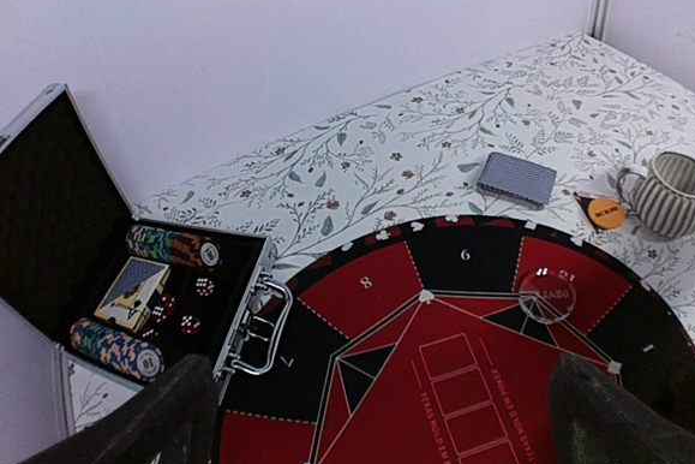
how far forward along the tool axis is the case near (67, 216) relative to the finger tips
24.3cm
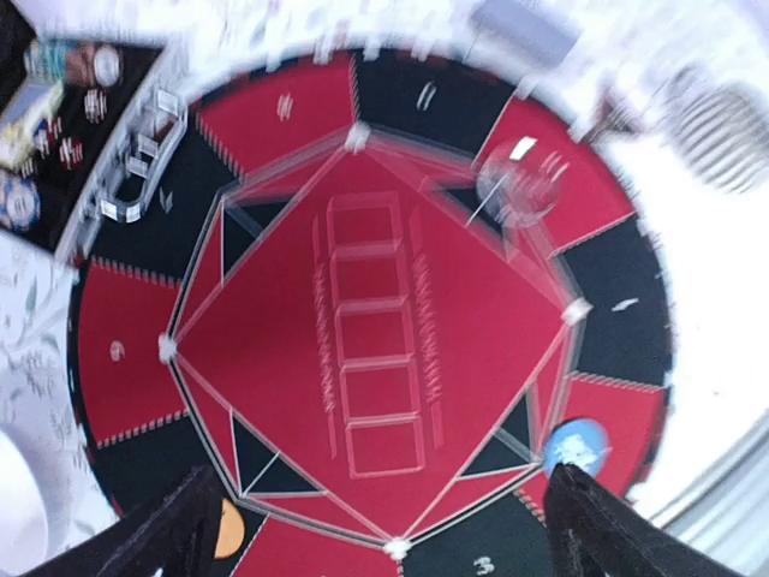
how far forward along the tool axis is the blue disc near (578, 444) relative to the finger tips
11.8cm
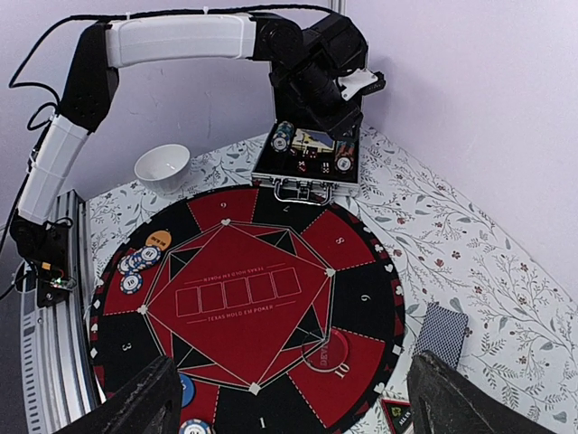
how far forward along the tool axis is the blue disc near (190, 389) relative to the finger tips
14.6cm
